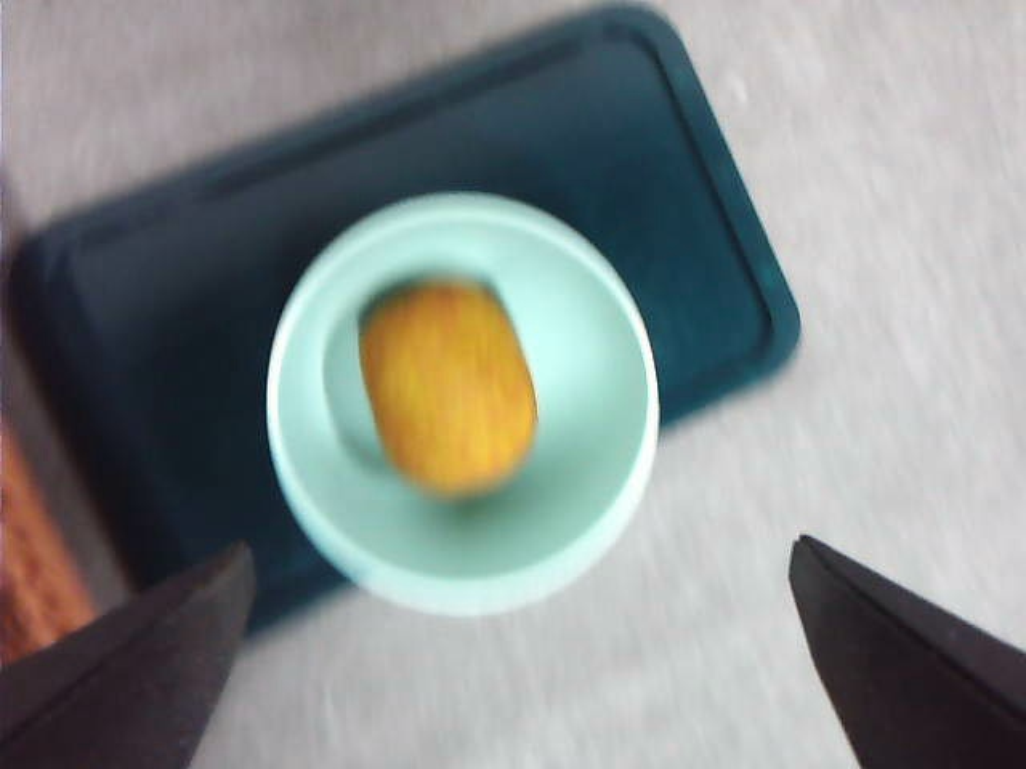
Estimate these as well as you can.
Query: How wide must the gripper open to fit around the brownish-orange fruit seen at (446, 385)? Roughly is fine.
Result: Around 6 cm, I'd say.
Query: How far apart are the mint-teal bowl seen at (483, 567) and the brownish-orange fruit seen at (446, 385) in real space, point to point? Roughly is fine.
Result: Looks like 6 cm.
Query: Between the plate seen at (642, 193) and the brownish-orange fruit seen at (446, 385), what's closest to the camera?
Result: The brownish-orange fruit, by the look of it.
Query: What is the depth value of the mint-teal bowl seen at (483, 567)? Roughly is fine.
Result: Approximately 24 cm.
